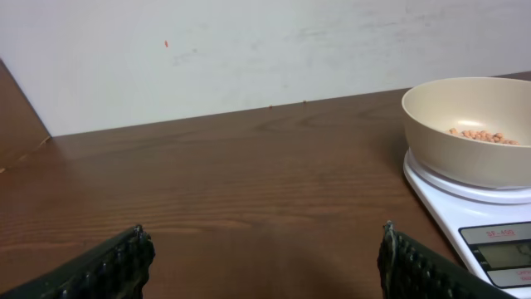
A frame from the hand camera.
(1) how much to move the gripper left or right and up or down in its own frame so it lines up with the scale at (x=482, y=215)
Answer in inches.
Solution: It's 8.1 inches to the right and 3.8 inches down.
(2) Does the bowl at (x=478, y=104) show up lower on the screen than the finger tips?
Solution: No.
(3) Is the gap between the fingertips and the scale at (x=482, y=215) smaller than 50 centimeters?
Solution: Yes.
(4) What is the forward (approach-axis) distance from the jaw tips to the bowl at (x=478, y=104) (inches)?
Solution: Approximately 10.2 inches.
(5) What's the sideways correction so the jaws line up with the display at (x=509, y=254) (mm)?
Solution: That's 203 millimeters to the right.
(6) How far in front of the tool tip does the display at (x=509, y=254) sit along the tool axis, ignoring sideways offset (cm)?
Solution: 9.2 centimeters in the pointing direction.
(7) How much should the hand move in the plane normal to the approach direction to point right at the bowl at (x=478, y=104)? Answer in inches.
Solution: To center the bowl at (x=478, y=104) on the tool axis, the gripper moves 10.5 inches to the right and 1.0 inches down.
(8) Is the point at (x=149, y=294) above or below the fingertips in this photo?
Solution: In the photo, the point at (x=149, y=294) is below the fingertips.
